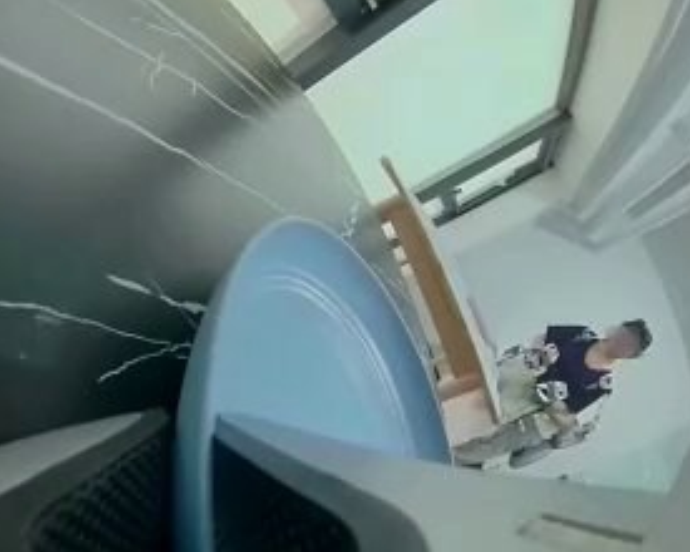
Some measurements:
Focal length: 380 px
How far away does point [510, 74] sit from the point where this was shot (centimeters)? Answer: 167.9
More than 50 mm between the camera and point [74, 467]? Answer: yes
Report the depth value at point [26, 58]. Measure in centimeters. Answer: 9.4
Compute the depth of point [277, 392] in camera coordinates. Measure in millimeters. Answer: 156
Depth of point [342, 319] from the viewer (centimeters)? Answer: 22.6
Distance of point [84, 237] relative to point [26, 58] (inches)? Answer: 3.2
